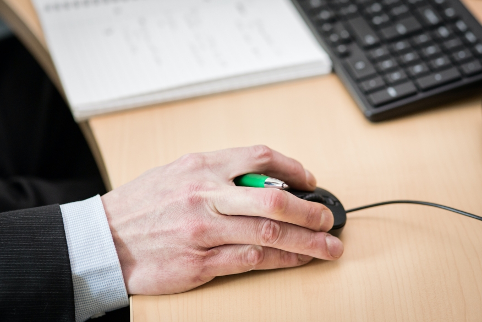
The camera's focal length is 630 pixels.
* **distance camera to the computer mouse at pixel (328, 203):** 447mm.
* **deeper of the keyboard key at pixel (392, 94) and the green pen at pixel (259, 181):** The keyboard key.
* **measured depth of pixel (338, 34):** 560mm.
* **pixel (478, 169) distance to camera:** 483mm.
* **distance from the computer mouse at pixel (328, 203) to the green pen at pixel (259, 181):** 54mm.
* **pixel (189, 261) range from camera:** 421mm.
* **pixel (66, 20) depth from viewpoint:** 595mm.
